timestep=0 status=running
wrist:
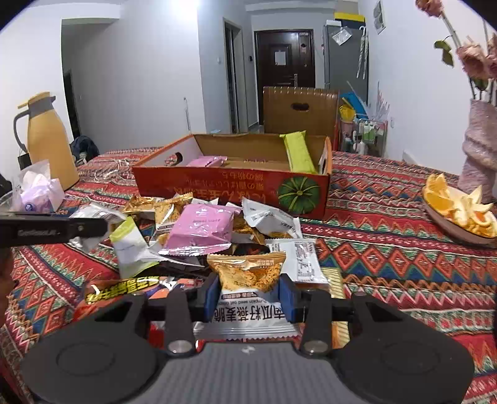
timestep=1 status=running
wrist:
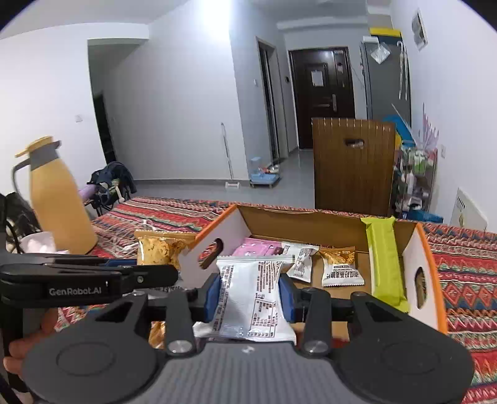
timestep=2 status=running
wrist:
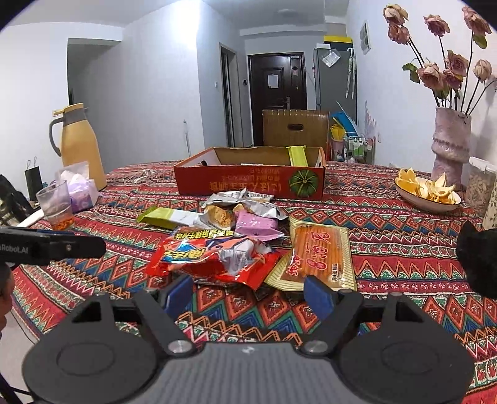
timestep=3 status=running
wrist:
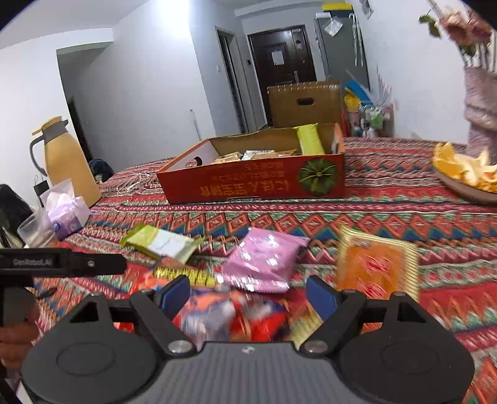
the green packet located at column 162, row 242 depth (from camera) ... 1 foot.
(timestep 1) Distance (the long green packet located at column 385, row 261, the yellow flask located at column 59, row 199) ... 2 feet.
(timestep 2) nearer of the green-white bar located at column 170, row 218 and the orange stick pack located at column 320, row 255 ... The orange stick pack.
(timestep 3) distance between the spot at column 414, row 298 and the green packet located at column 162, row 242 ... 1 foot.
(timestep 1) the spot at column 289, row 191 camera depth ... 9 feet.
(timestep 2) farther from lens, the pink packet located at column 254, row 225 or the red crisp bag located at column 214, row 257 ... The pink packet.
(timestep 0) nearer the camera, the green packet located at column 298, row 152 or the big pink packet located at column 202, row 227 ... The big pink packet.
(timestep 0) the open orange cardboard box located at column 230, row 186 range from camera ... 1 foot.
